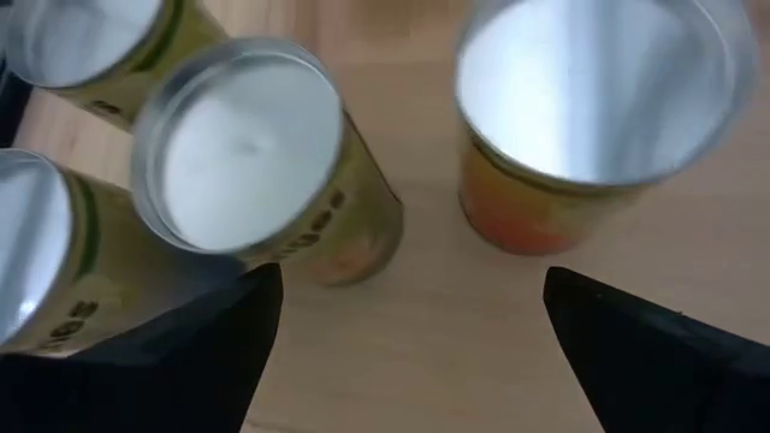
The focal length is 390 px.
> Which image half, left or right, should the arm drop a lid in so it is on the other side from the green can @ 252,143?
right
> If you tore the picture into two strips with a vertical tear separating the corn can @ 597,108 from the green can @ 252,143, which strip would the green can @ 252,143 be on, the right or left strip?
left
